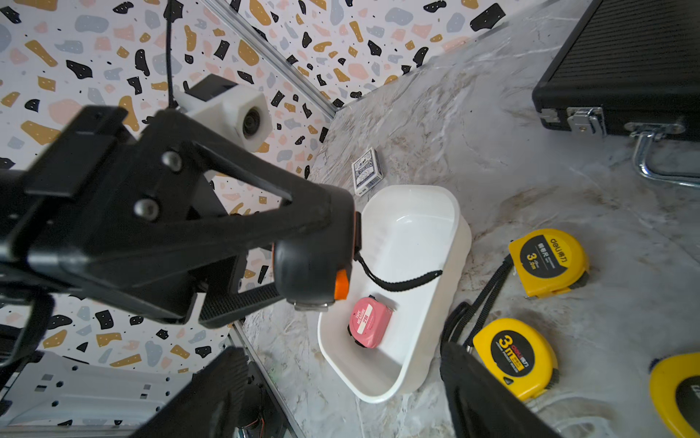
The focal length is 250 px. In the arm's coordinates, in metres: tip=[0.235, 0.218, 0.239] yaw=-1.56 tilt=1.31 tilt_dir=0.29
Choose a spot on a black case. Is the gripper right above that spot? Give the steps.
Black case: pixel (625, 64)
Spot straight below the gripper: (533, 410)
Error right in the image ≈ 0.187 m
Error up in the image ≈ 0.209 m
Image right, in the arm's axes = (cos(yaw), sin(yaw)) = (cos(-1.56), sin(-1.56)) = (0.011, -1.000)
Image up, in the arm's axes = (-sin(yaw), cos(yaw)) = (1.000, 0.011)
Move = error right × image right + error up × image up = 0.187 × (0.011, -1.000) + 0.209 × (1.000, 0.011) = (0.211, -0.185) m
Goal = tip + move = (0.235, 0.218) + (0.211, -0.185) = (0.446, 0.033) m
Distance to move = √(0.211² + (-0.185)²) = 0.281 m
Lined up (within 0.02 m)? 0.281 ≥ 0.02, so no
